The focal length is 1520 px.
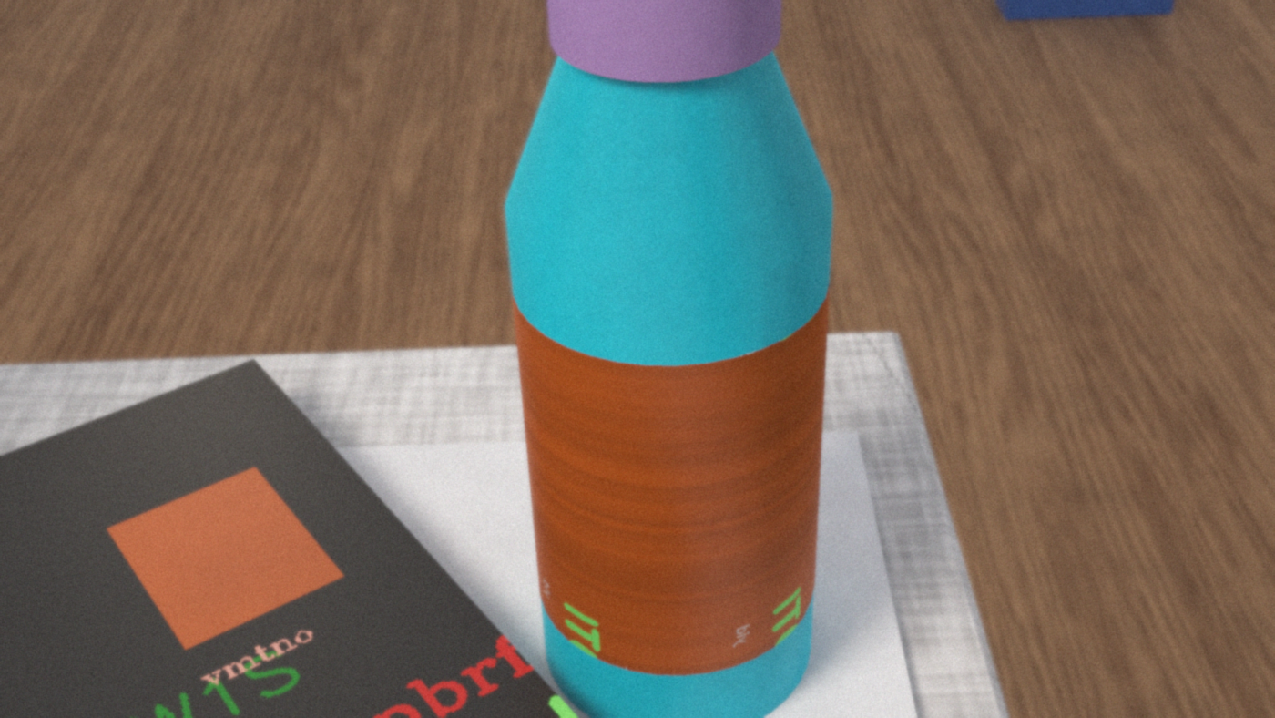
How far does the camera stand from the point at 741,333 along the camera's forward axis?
0.200 metres

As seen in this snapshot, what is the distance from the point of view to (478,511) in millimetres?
290

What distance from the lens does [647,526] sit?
21.7cm

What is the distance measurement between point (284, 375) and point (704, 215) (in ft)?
0.548

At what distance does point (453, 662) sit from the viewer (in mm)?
241

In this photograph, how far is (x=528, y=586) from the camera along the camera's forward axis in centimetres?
27.3

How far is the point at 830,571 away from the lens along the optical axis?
0.898ft

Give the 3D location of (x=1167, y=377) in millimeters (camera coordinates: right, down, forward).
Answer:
(557, 20, 1603)

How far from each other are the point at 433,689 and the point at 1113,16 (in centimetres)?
235.4

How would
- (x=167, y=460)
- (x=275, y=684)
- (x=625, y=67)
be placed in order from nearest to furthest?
(x=625, y=67) → (x=275, y=684) → (x=167, y=460)

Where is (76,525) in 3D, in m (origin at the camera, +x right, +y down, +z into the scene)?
(-0.100, 0.030, 0.271)

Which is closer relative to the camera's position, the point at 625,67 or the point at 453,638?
the point at 625,67

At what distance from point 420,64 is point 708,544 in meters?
2.175

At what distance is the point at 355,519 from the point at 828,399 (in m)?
0.105

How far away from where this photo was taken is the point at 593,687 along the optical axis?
0.242m

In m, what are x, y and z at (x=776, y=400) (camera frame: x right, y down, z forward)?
(0.019, 0.006, 0.210)

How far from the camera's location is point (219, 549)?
0.265 m

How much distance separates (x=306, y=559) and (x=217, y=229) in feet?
5.695

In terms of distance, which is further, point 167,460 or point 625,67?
point 167,460

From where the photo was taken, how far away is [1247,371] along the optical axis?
5.275ft

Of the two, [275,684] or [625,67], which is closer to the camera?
[625,67]

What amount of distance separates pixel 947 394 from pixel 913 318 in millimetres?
146

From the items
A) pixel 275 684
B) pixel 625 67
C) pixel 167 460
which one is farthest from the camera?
pixel 167 460
